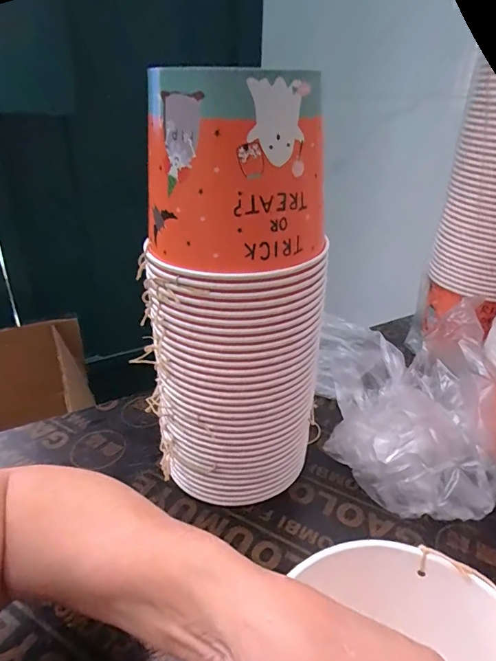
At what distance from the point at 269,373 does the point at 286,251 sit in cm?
15.5

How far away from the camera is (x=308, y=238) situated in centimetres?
33.8

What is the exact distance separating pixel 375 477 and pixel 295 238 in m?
0.249

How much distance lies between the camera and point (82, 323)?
3.759ft

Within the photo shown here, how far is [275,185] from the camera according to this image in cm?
29.9

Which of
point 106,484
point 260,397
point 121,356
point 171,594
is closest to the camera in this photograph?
point 171,594

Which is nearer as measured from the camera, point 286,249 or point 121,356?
point 286,249

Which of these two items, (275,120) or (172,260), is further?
(172,260)

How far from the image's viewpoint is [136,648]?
32.5 centimetres

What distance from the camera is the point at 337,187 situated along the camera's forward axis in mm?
1062

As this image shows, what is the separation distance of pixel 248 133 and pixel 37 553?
0.291m

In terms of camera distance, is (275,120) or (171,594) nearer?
(171,594)

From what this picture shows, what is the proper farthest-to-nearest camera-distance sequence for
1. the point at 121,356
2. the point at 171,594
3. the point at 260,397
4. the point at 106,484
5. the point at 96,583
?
the point at 121,356, the point at 260,397, the point at 106,484, the point at 96,583, the point at 171,594

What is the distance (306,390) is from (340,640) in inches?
12.04

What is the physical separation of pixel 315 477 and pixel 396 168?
0.810m

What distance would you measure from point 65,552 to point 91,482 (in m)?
0.050

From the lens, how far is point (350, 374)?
0.600 meters

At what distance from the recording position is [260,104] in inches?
10.66

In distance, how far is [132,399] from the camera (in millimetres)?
589

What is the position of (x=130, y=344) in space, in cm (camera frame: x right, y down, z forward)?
(-37.9, 4.5, 135.4)

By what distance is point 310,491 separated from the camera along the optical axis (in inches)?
18.17

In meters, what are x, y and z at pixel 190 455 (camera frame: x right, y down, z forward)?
(-0.059, 0.127, 0.430)

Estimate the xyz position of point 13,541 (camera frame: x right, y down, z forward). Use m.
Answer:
(-0.143, 0.128, 0.256)
